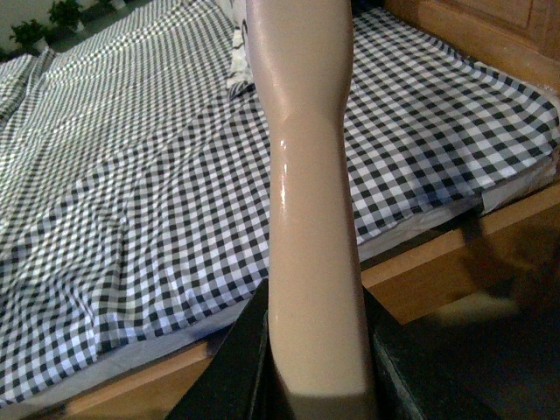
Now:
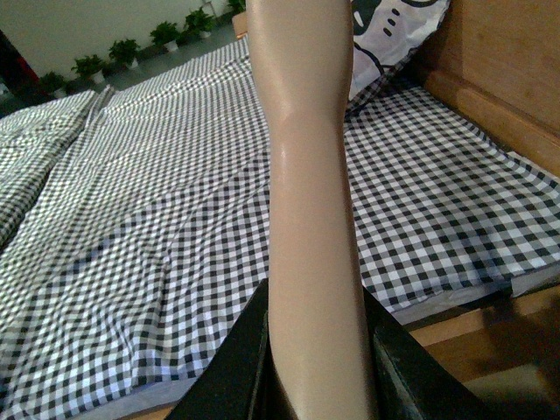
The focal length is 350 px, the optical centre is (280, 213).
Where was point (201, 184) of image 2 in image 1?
[155, 138]
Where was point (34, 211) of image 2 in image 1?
out of view
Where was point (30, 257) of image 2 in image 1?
out of view
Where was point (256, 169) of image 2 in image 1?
[211, 115]
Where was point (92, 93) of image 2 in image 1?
[29, 57]
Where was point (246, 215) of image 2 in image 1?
[203, 163]
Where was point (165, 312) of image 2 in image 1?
[126, 274]
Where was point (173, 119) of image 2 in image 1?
[121, 75]
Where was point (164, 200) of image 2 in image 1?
[116, 160]
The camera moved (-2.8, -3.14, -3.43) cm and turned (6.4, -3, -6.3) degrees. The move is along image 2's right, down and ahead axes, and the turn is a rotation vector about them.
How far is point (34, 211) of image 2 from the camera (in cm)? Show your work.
Same point in image 1: out of view, so can't triangulate
Depth ≈ 89.7 cm
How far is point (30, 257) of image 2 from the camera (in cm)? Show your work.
Same point in image 1: out of view, so can't triangulate
Depth ≈ 73.5 cm
